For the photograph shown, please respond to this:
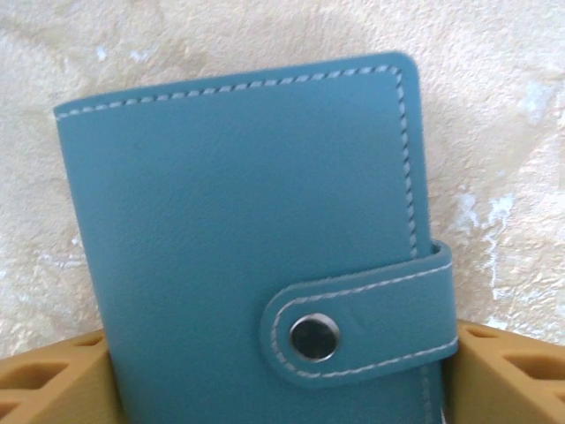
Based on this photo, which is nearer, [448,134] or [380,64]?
[380,64]

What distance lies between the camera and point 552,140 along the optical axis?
8.5cm

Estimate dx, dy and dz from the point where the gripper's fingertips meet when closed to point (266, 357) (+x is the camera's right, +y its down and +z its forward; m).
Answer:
(-0.003, -0.006, -0.028)

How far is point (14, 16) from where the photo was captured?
0.08 m

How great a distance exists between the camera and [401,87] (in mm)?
62

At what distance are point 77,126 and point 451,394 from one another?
0.327 ft

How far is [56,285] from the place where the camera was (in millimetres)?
94

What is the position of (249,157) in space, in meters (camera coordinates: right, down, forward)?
(-0.005, -0.009, 0.062)

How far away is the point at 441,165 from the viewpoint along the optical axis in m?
0.09

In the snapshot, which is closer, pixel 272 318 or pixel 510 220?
pixel 272 318

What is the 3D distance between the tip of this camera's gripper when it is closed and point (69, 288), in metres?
0.06

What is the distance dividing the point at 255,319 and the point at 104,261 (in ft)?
0.10

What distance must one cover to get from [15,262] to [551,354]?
131mm

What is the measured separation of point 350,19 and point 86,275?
0.311ft

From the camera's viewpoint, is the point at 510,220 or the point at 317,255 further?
the point at 510,220

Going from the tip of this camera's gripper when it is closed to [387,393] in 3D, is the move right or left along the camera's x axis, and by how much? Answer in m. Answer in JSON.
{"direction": "right", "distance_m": 0.022}

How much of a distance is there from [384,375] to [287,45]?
76 millimetres

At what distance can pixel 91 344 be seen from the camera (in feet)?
0.27

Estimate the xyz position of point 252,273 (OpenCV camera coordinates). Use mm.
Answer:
(-5, 12, 65)

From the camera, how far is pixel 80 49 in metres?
0.08

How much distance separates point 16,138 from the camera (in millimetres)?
87

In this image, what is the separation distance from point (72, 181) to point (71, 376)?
3.8 centimetres

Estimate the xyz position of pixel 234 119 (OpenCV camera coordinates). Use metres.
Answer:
(-0.008, -0.016, 0.061)

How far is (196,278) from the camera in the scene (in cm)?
6.5
